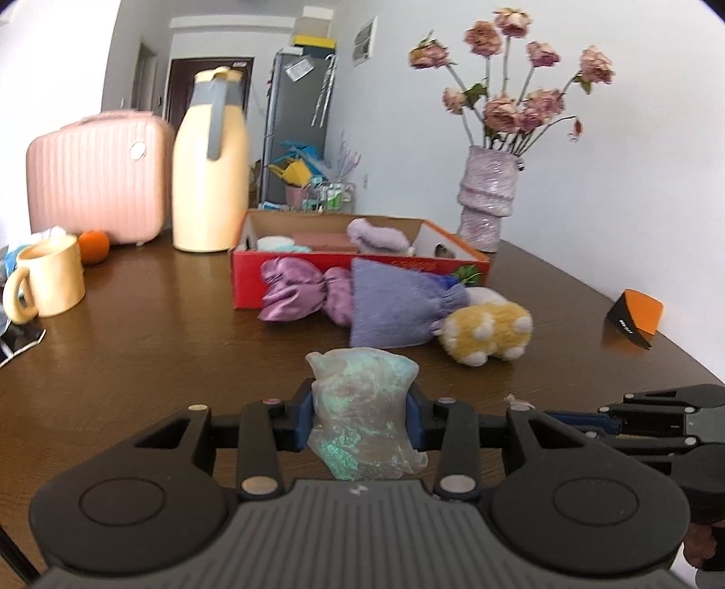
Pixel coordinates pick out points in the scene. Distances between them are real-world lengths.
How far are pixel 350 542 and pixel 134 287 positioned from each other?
1.457 ft

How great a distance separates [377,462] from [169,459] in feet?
0.277

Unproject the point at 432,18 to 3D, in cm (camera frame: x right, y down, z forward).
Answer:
(33.1, -130.5, 111.8)

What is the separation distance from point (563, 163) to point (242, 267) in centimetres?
78.6

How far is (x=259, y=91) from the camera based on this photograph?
12.211 feet

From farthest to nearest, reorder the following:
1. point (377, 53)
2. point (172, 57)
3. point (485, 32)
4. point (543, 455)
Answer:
point (172, 57)
point (377, 53)
point (485, 32)
point (543, 455)

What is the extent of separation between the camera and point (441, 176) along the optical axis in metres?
1.251

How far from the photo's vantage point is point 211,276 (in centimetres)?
43.4

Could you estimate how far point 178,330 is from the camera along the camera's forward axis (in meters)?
0.309

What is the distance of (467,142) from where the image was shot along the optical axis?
3.545 ft

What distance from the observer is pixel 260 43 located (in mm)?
3367

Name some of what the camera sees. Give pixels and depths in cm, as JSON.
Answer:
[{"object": "crumpled translucent bag", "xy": [363, 417], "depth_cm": 12.6}, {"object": "brown table", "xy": [136, 363], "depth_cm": 25.3}]

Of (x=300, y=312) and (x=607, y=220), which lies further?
(x=607, y=220)

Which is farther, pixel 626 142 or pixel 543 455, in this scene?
pixel 626 142

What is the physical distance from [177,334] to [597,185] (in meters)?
0.838

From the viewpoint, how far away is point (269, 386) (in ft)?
0.861

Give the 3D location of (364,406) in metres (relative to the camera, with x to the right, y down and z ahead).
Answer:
(0.002, 0.040, 0.127)

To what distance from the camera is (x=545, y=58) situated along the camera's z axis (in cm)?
41.4
